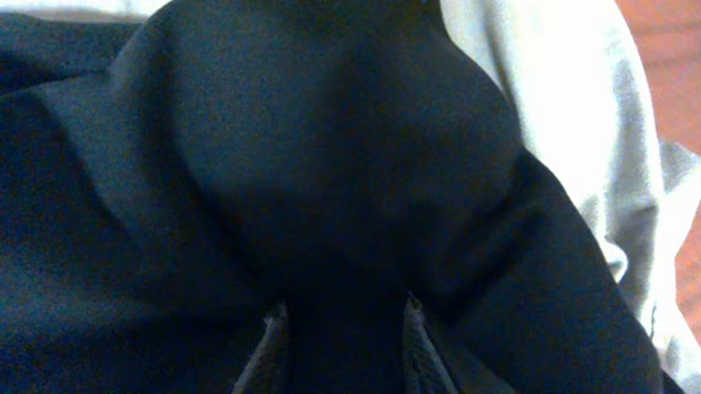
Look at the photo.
The distance from the camera to the point at <323, 165> comes out to 0.11m.
Of the point at <274, 360> and the point at <599, 265>, the camera is farther from the point at <599, 265>.
The distance between the lens and the point at <24, 169> is 0.10m.
The point at <560, 280> is at a depth of 0.11m.
The straight-line distance between the point at <274, 360> and the point at <56, 152> is 0.09m.
Measured from the camera, the point at <56, 152> is 0.10m away.
Measured from the camera, the point at <78, 226> is 0.10m away.
